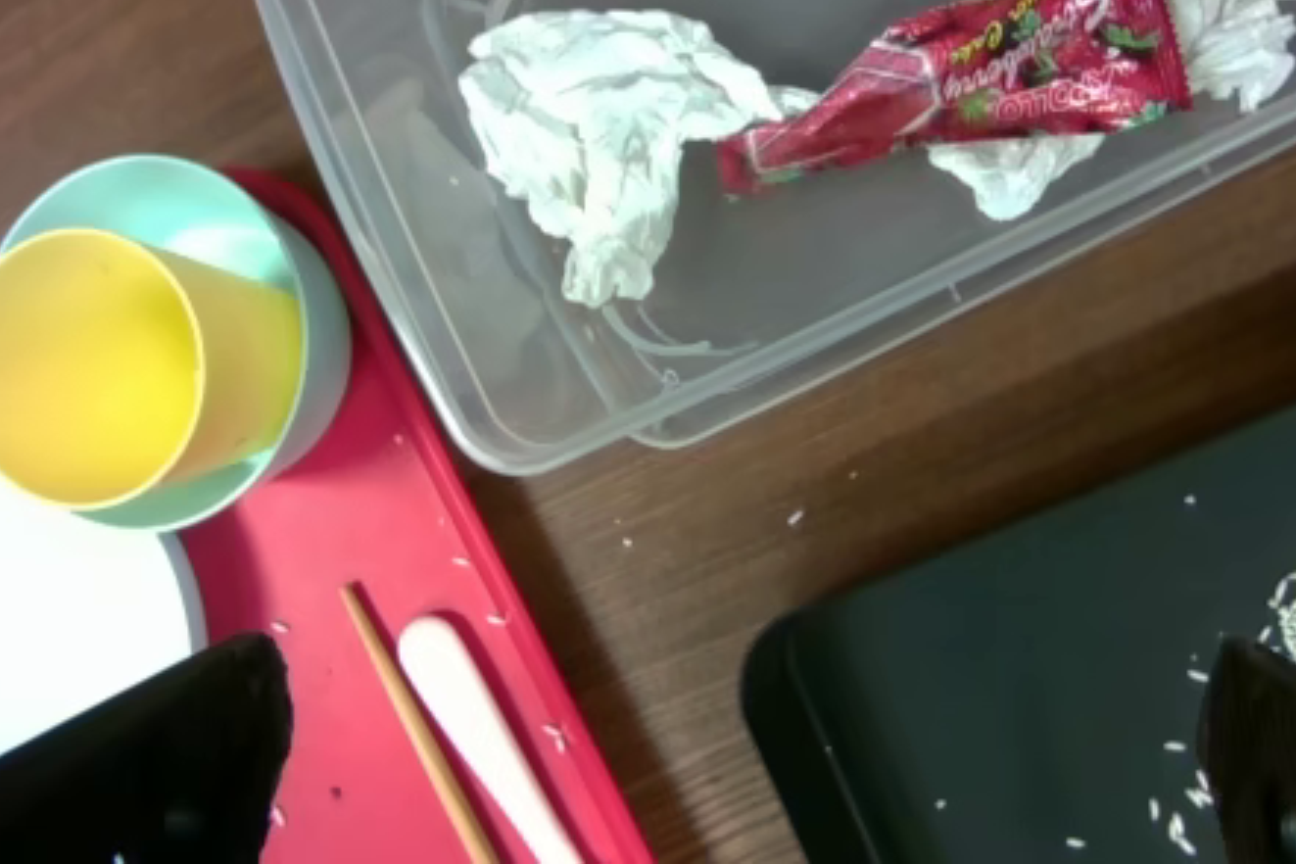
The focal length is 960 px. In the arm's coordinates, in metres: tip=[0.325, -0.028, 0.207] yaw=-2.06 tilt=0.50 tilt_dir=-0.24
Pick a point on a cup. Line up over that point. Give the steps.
Cup: at (127, 351)
Spot straight below the gripper: (836, 476)
Offset right in the image ≈ -0.213 m
Offset up in the image ≈ 0.037 m
Image right, in the arm's axes = (cos(yaw), sin(yaw)) = (cos(-2.06), sin(-2.06)) = (-0.470, -0.883)
Image up, in the arm's axes = (-sin(yaw), cos(yaw)) = (0.883, -0.470)
Move = offset right × image right + offset up × image up = -0.213 × (-0.470, -0.883) + 0.037 × (0.883, -0.470) = (0.133, 0.171) m
New position = tip + move = (0.325, -0.028) + (0.133, 0.171) = (0.458, 0.143) m
Distance to move = √(0.133² + 0.171²) = 0.217 m
Lined up already (within 0.02 m)? 0.217 ≥ 0.02, so no
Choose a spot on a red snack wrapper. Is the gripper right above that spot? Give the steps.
Red snack wrapper: at (1041, 57)
Spot straight below the gripper: (836, 476)
Offset right in the image ≈ 0.060 m
Offset up in the image ≈ 0.122 m
Image right, in the arm's axes = (cos(yaw), sin(yaw)) = (cos(-2.06), sin(-2.06)) = (-0.470, -0.883)
Image up, in the arm's axes = (-sin(yaw), cos(yaw)) = (0.883, -0.470)
Move = offset right × image right + offset up × image up = 0.060 × (-0.470, -0.883) + 0.122 × (0.883, -0.470) = (0.080, -0.110) m
New position = tip + move = (0.325, -0.028) + (0.080, -0.110) = (0.405, -0.138) m
Distance to move = √(0.080² + (-0.110)²) = 0.136 m
Lined up (within 0.02 m)? 0.136 ≥ 0.02, so no
